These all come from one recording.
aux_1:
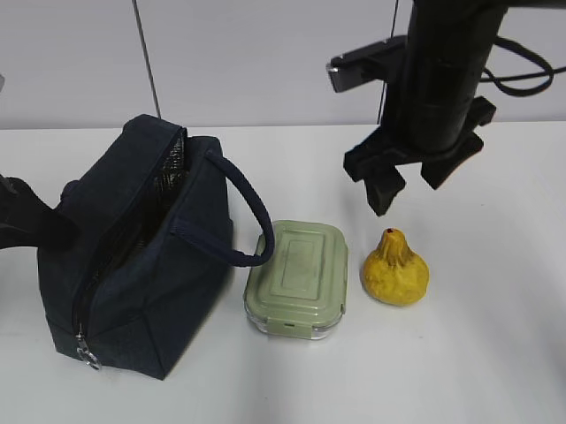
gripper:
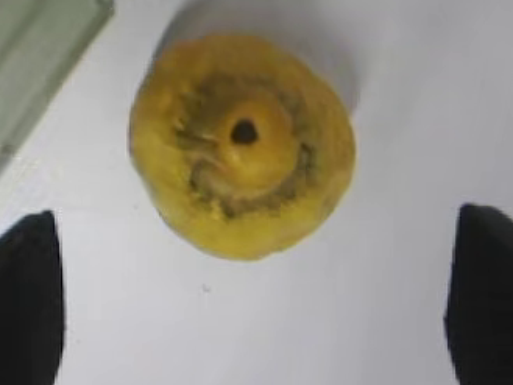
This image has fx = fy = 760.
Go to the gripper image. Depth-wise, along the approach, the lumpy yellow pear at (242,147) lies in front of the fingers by 7 cm.
